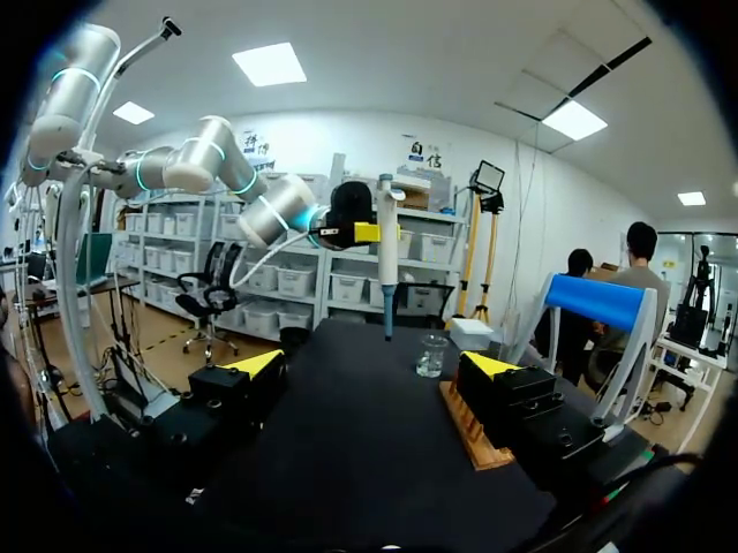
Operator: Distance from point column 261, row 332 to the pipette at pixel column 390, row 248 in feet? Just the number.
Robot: 7.0
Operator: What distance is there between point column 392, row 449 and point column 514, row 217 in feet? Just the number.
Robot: 9.3
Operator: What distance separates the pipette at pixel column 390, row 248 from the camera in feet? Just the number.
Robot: 1.0
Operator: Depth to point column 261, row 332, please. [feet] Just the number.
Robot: 6.7
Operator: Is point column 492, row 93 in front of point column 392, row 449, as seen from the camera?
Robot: No
